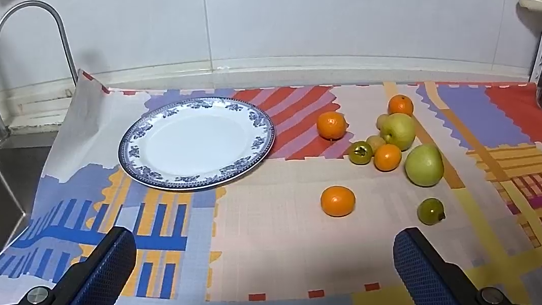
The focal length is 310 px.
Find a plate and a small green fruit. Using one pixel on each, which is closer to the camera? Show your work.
Plate: at (193, 143), depth ≈ 42.3 cm
Small green fruit: at (359, 152), depth ≈ 36.7 cm
Depths: 36.7 < 42.3
Closer: small green fruit
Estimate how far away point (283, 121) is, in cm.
46.3
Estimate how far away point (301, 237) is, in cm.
29.0
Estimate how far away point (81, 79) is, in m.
0.441
